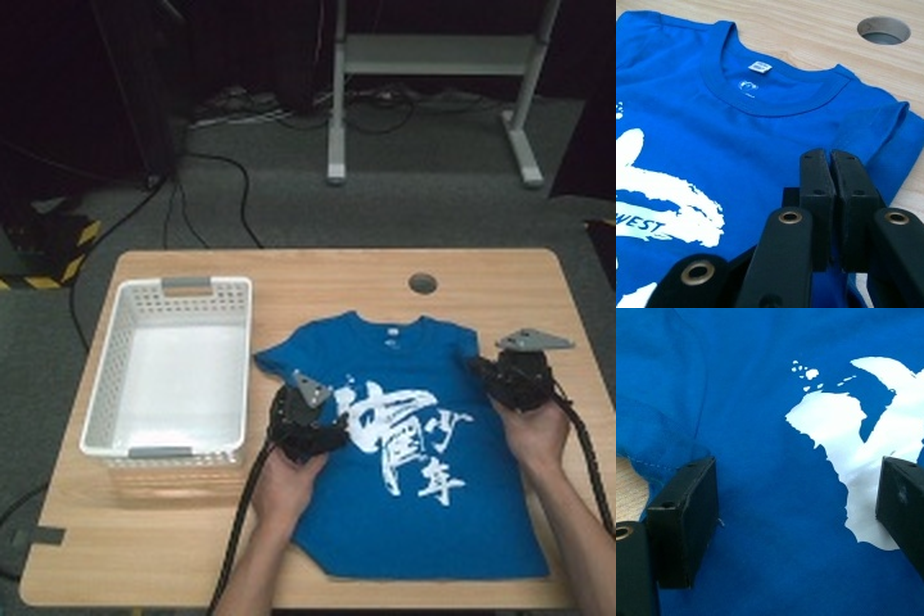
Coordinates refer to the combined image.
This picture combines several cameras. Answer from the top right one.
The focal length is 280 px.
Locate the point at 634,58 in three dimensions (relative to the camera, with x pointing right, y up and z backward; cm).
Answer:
(-11.5, 8.2, -25.3)

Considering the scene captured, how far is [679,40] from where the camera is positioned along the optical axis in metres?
0.266

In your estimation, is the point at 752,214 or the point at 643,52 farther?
the point at 643,52

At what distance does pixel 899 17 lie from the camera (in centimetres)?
26.2

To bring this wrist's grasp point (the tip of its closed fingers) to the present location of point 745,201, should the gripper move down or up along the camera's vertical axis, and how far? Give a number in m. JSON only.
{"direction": "down", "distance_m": 0.020}

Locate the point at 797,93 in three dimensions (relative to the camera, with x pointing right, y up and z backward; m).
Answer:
(0.021, 0.046, -0.210)

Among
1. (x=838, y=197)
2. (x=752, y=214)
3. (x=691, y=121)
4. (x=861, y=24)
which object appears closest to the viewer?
(x=838, y=197)

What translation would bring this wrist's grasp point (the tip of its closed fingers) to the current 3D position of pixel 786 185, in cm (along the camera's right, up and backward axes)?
(-1.2, -1.2, -5.3)

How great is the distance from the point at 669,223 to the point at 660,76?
0.132 m

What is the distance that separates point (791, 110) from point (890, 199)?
0.090 metres

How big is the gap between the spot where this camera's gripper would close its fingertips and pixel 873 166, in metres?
0.060

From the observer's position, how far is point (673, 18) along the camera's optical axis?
28.4 cm

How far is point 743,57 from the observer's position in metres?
0.242

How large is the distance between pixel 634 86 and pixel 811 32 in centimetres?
15.9

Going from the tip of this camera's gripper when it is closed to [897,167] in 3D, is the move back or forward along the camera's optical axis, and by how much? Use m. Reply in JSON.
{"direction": "forward", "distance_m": 0.046}

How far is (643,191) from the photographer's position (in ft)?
0.560

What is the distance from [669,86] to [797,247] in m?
0.197

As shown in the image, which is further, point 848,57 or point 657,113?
point 848,57

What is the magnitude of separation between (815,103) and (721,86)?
74mm

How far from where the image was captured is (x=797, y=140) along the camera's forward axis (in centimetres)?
18.0

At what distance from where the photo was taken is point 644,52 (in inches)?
10.16

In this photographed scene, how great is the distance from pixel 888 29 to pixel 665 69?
0.206 metres

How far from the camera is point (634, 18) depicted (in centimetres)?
27.6

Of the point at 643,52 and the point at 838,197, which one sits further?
the point at 643,52

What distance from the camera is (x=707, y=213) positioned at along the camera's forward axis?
0.521 ft

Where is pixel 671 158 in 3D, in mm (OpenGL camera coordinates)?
(-61, -3, -185)

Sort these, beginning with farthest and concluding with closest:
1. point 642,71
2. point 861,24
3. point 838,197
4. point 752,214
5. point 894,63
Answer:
point 861,24
point 642,71
point 894,63
point 752,214
point 838,197
